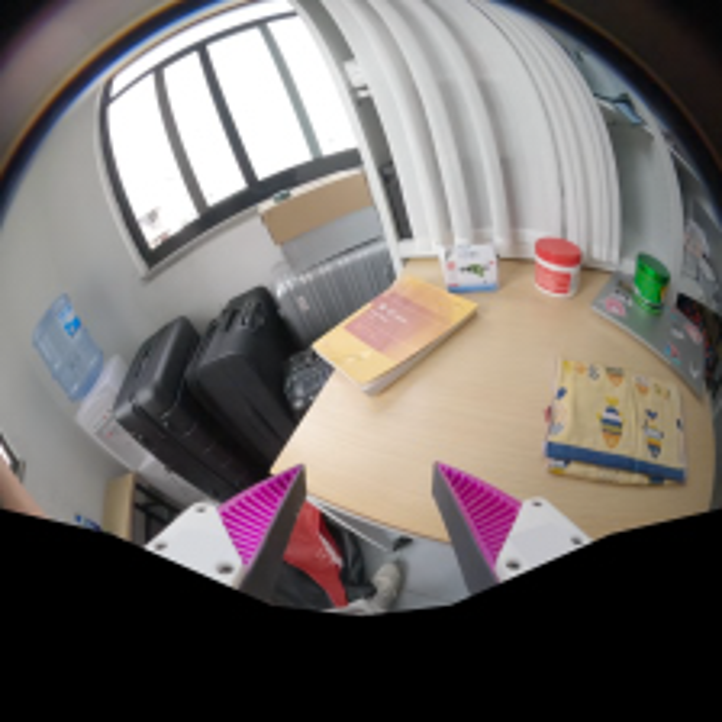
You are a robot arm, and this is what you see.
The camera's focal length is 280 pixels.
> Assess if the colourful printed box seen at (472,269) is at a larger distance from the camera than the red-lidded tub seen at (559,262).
Yes
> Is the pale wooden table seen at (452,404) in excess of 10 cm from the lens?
Yes
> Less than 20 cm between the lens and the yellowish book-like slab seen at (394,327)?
No
